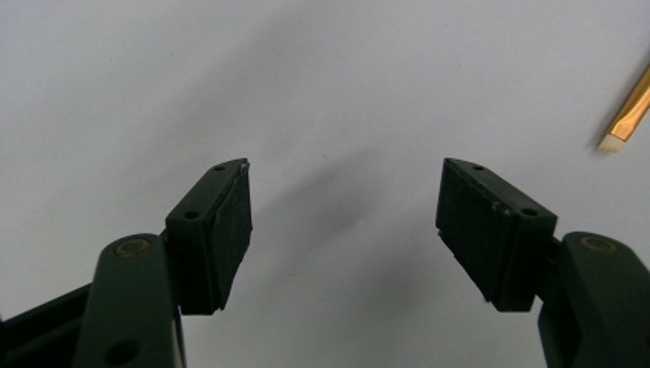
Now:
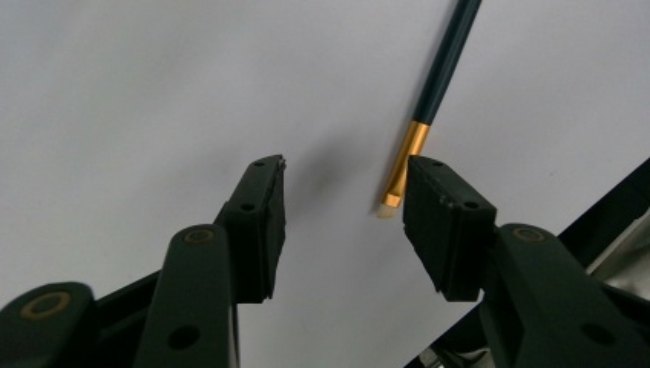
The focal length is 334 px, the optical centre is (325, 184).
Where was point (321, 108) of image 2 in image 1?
[566, 22]
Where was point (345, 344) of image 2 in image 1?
hidden
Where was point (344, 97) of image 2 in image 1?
[591, 16]
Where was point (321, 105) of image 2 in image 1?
[567, 19]
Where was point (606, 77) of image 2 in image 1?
out of view
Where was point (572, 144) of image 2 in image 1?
out of view
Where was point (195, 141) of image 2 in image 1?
[441, 27]
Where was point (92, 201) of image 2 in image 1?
[325, 64]
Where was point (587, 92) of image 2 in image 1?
out of view
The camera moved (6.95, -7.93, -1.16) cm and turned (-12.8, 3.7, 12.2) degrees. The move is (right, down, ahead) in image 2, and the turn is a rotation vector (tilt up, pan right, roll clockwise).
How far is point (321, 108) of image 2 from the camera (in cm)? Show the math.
Same point in image 1: (566, 22)
Lens distortion: small
Corrected for the turn = (566, 22) rotated by (12.8, -3.7, -12.2) degrees = (519, -127)
Disparity in y = -127 - 108 = -235 px
Pixels from centre = -127 - 184 = -311 px
Depth = (focal length × move down - pixels from centre × move ahead) / disparity = (334 × (-7.93) - (-311) × (-1.16)) / (-235) = (-2648.62 - 360.76) / (-235) = -3009.38 / (-235) = 12.8 cm
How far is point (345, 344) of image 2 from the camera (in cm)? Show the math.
Same point in image 1: hidden, so can't triangulate
Depth ≈ 16.9 cm
